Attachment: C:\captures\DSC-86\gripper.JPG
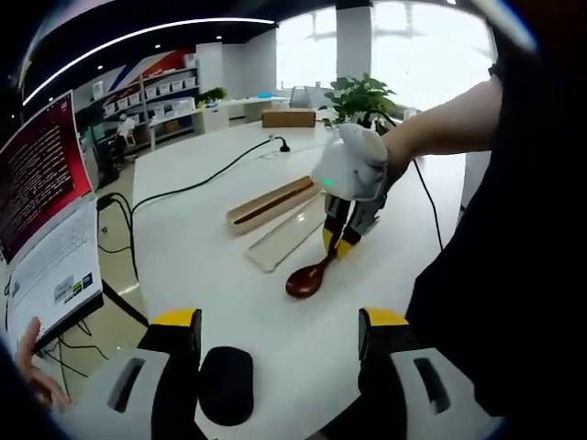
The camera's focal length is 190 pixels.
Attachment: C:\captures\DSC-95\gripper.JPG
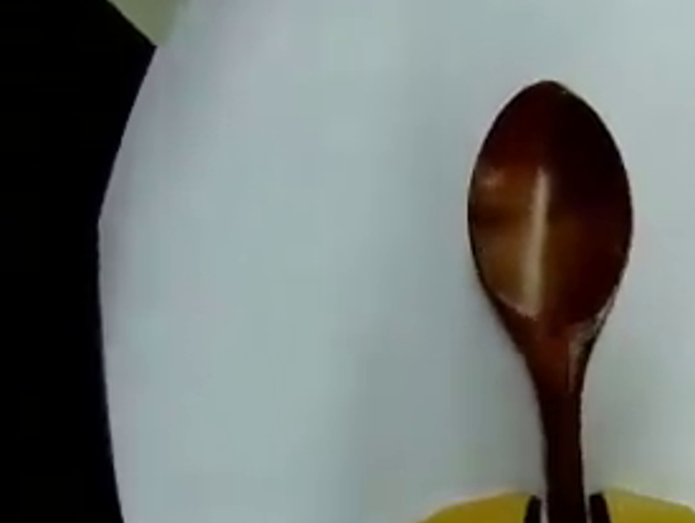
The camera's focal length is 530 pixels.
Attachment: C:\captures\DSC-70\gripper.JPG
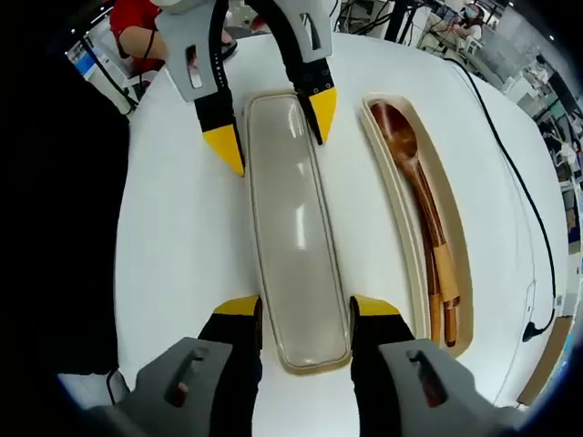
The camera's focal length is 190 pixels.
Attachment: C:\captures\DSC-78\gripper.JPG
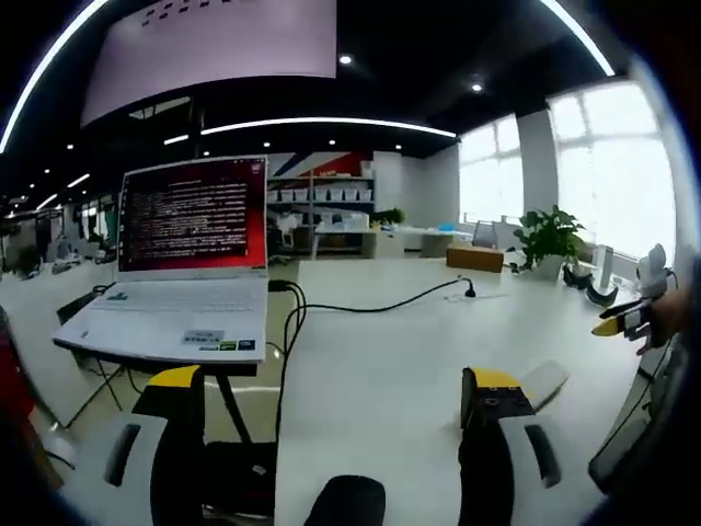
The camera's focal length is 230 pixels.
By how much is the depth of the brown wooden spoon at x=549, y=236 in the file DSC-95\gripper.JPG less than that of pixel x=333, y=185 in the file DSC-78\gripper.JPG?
557.9 cm

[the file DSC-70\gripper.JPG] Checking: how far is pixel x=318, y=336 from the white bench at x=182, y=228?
12.9 cm

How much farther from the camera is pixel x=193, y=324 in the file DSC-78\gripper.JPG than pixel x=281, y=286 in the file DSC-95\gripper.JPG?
7.8 cm

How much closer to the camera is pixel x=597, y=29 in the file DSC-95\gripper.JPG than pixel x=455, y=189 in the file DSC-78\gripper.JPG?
403.7 cm

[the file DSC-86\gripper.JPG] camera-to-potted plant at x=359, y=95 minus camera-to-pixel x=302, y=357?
62.0 cm

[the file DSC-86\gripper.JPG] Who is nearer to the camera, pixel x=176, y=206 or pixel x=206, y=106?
pixel x=176, y=206

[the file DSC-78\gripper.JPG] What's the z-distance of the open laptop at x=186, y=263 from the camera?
36.8 cm

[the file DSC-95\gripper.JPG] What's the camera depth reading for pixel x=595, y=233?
11.5 cm

